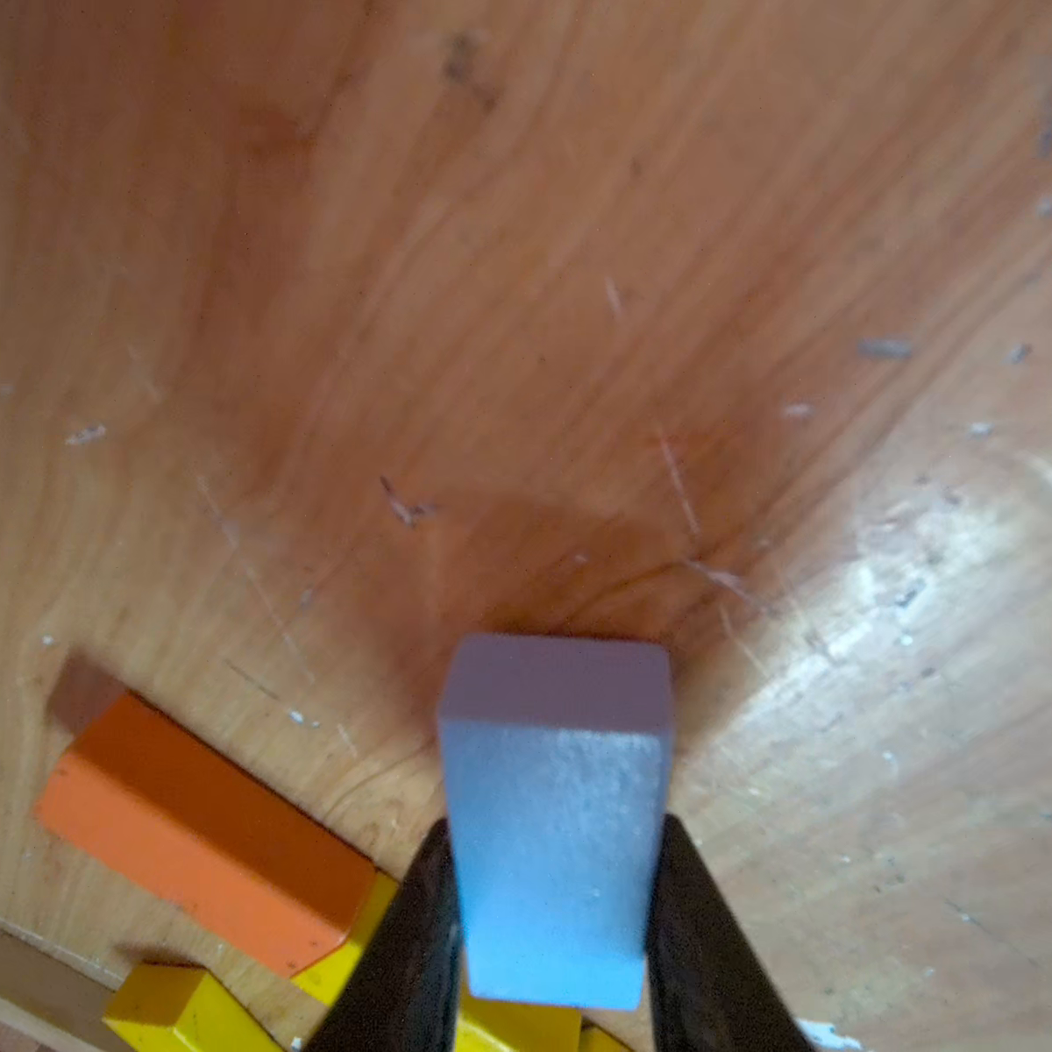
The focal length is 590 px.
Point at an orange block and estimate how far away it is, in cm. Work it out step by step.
Pixel: (146, 798)
Edge pixels: (69, 748), (348, 930)
Size in pixels = √((348 − 69)² + (930 − 748)²) = 333 px
Physical size ≈ 6.0 cm
Distance = focal length × physical size / size in pixels = 590 × 6.0 / 333 = 10.6 cm
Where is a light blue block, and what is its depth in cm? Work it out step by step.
Pixel: (555, 710)
Edge pixels: (449, 815), (661, 828)
Size in pixels = √((661 − 449)² + (828 − 815)²) = 212 px
Physical size ≈ 2.8 cm
Distance = focal length × physical size / size in pixels = 590 × 2.8 / 212 = 7.8 cm
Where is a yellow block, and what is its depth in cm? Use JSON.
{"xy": [169, 1005], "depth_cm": 17.1}
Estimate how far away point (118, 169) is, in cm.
6.7
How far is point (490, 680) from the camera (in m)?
0.076
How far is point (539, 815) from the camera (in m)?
0.076
